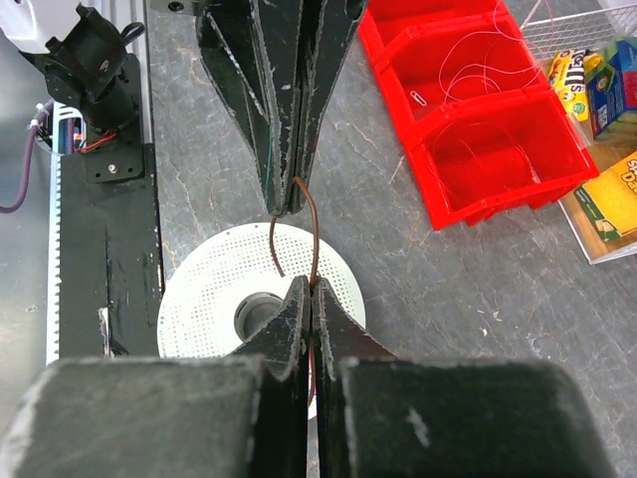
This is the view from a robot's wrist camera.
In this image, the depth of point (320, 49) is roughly 12.8 cm.
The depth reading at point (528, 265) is 46.7 cm.
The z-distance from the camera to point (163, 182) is 49.2 cm.
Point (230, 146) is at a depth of 51.1 cm.
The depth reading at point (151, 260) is 45.7 cm.
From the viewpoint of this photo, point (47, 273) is 44.9 cm away.
